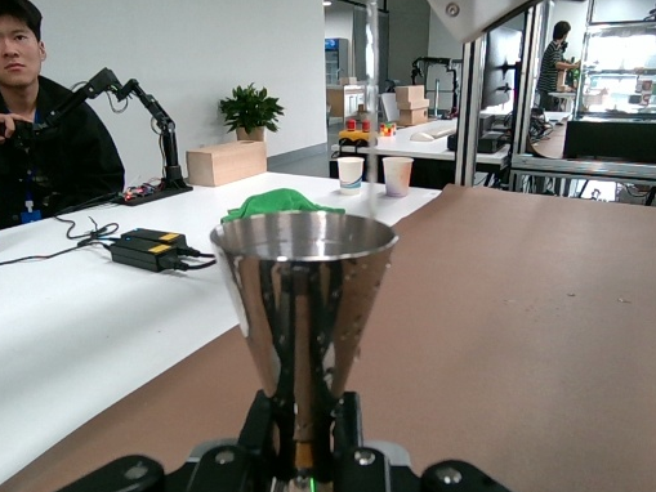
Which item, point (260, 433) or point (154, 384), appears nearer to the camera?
point (260, 433)

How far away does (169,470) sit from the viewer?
1.198 ft

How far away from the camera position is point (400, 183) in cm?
121.7

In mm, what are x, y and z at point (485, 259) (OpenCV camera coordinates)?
(244, 21, 770)

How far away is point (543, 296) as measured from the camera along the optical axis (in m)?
0.640

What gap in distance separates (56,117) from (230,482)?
141.0cm

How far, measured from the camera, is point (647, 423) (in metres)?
0.408

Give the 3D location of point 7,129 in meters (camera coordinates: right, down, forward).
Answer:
(-0.755, -0.275, 1.182)

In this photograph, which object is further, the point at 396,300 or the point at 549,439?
the point at 396,300

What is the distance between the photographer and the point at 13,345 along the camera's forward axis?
56.3 cm

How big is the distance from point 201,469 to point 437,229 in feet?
2.762

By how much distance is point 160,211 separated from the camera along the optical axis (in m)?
1.104

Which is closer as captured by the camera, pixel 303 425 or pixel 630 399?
pixel 303 425

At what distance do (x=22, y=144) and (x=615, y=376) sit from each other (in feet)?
4.447

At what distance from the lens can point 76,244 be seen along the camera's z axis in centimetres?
91.0

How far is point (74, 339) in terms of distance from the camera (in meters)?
0.577

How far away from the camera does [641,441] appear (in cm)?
38.8

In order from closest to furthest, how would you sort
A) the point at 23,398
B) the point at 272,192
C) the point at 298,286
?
the point at 298,286
the point at 23,398
the point at 272,192

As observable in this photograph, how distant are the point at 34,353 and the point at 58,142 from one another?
958mm

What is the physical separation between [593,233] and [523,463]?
0.645m

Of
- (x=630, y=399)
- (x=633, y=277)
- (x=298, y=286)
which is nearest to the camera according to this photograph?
(x=298, y=286)

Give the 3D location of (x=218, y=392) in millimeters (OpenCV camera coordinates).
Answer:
(-100, 134, 459)

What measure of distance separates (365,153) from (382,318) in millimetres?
1444
